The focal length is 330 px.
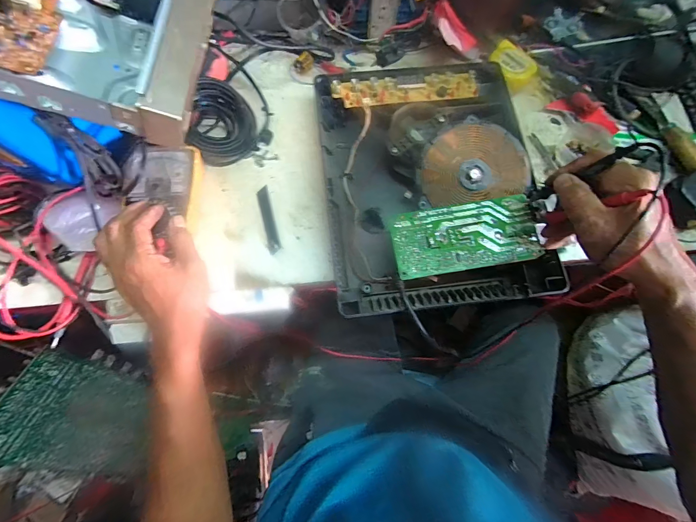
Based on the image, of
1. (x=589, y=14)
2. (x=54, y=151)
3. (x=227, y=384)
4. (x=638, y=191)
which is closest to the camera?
(x=638, y=191)

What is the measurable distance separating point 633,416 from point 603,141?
423 millimetres

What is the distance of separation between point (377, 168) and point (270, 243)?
0.176 metres

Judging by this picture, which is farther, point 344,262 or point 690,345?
point 344,262

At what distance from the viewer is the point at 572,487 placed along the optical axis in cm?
70.1

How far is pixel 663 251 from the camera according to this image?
27.6 cm

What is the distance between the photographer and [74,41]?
0.316 meters

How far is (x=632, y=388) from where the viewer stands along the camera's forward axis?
1.720 ft

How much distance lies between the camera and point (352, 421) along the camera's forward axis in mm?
529

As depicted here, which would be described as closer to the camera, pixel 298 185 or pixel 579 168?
pixel 579 168

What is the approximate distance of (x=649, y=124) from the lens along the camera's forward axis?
1.564 feet

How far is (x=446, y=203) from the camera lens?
0.415 meters

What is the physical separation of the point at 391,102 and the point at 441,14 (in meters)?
0.159

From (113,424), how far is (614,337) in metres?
0.889

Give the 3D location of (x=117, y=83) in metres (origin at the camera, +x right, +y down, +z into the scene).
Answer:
(-0.226, -0.174, 0.323)

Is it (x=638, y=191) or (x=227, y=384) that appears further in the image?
(x=227, y=384)

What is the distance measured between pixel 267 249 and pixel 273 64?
305mm

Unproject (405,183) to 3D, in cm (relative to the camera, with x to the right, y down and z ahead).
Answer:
(7.5, -10.3, 43.4)

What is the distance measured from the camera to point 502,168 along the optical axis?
41.5 cm

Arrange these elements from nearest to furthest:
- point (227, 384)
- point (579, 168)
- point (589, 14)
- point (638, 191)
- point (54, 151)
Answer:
point (638, 191)
point (579, 168)
point (54, 151)
point (589, 14)
point (227, 384)

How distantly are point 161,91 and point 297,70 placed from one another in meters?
0.282

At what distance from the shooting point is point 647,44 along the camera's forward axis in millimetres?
474

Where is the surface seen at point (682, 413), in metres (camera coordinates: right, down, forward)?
(0.295, 0.134, 0.291)
